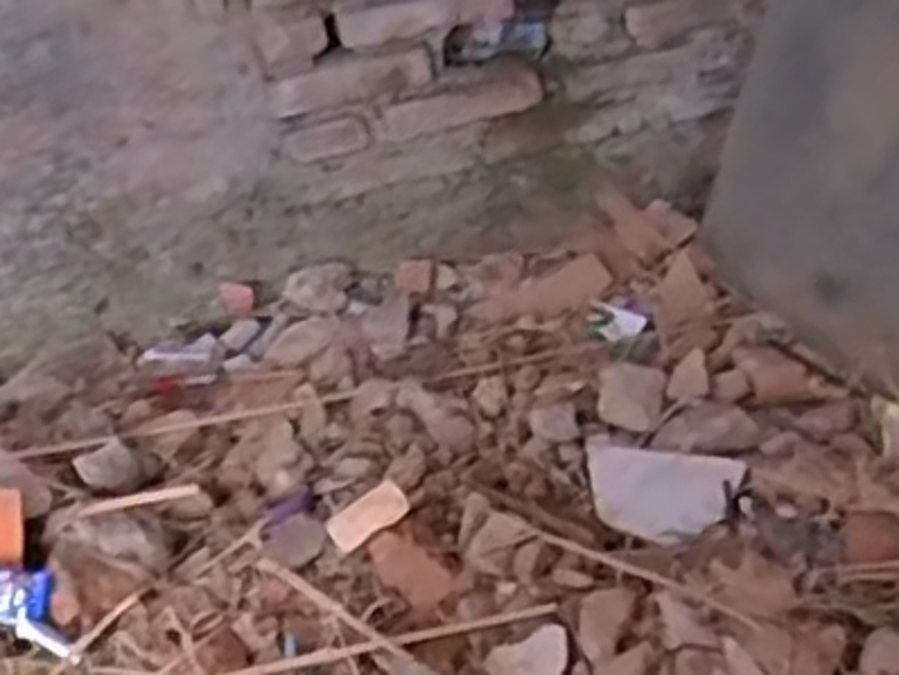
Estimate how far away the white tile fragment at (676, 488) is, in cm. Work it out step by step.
Edges: (587, 464), (744, 483)
Physical size ~ 16.0 cm
Size in pixels = sqrt((744 - 587)**2 + (483 - 464)**2) = 158 px
Focal length ~ 1270 px
Distance from the camera = focal length * physical size / size in pixels = 1270 * 16.0 / 158 = 128.6 cm
